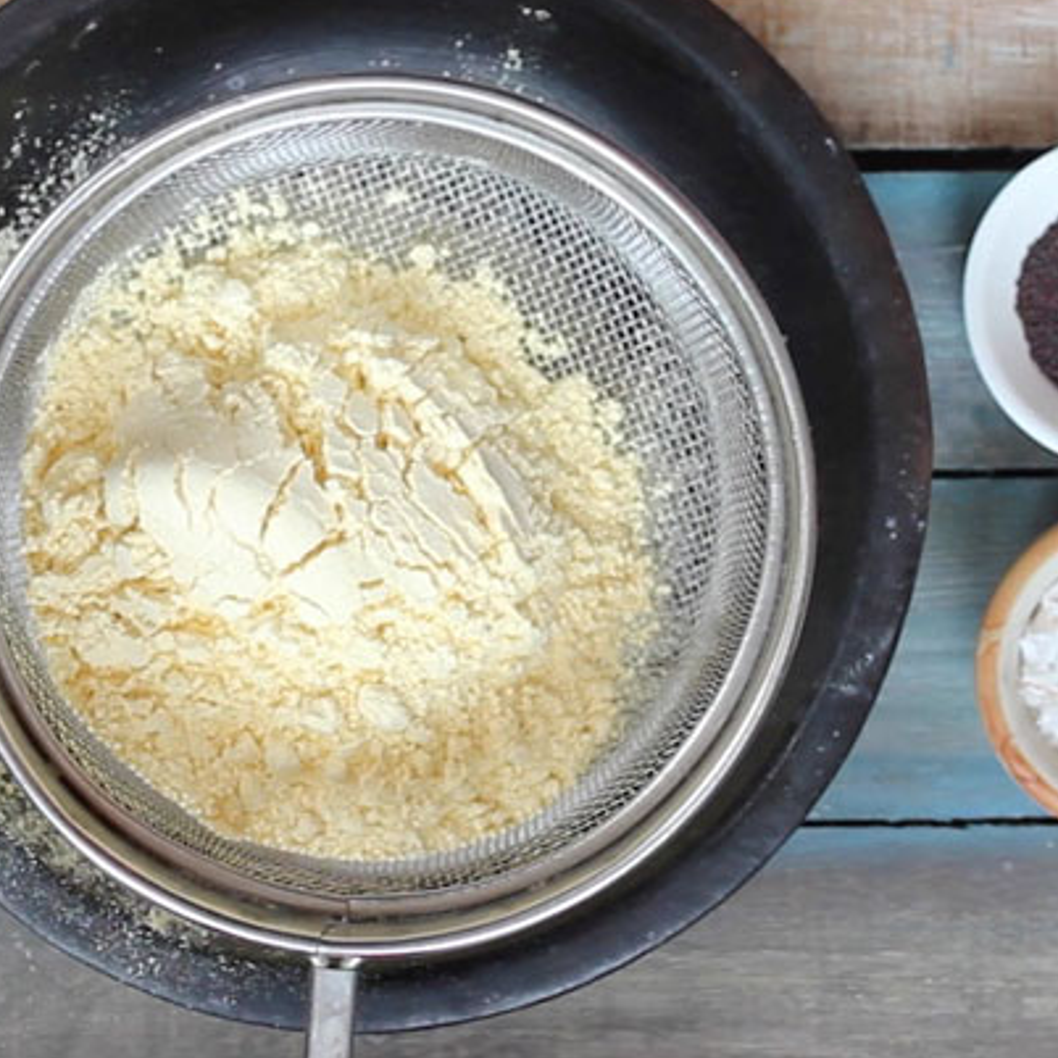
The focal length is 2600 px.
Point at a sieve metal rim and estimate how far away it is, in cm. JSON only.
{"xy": [525, 882], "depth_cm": 65.0}
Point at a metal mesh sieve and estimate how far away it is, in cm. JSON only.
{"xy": [617, 340], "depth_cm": 67.3}
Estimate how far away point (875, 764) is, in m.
0.711
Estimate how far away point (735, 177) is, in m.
0.661
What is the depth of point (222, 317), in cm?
66.1
